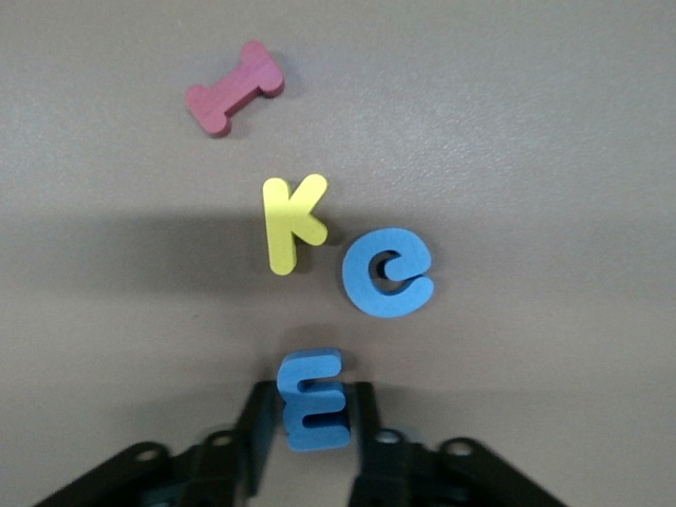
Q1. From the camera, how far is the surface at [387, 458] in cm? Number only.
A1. 10.6

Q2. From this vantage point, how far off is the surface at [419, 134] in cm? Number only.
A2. 13.5

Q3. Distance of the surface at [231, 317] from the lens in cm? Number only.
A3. 14.5

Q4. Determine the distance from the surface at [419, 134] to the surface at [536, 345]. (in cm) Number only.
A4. 8.5

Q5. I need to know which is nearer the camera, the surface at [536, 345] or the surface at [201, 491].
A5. surface at [201, 491]

